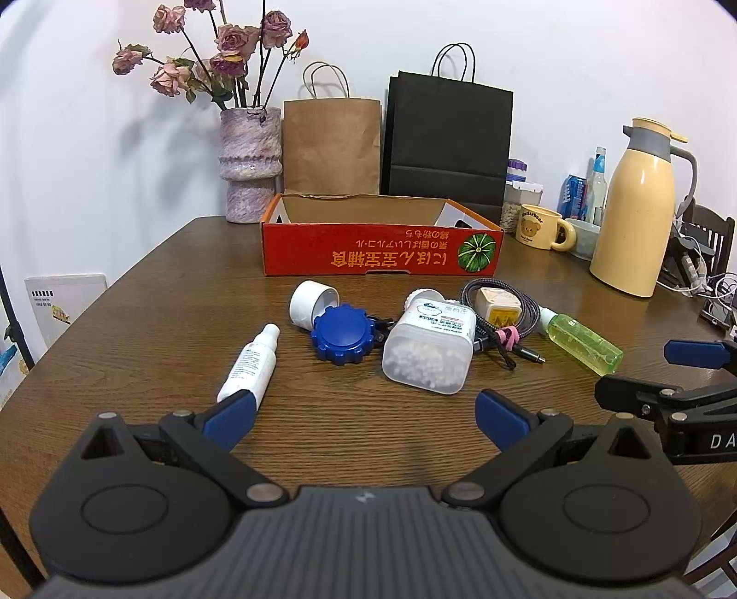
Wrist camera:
The red cardboard box is how far from the camera, in cm?
=> The red cardboard box sits about 41.2 centimeters away.
How much jaw opening does the blue round lid require, in cm?
=> roughly 5.2 centimeters
The blue round lid is how far from the camera, in cm?
=> Its depth is about 27.8 centimeters.
What's the straight distance from the red cardboard box near column 308, row 233 over to the black paper bag near column 449, row 130, in cm?
=> Straight line: 41.1 centimeters.
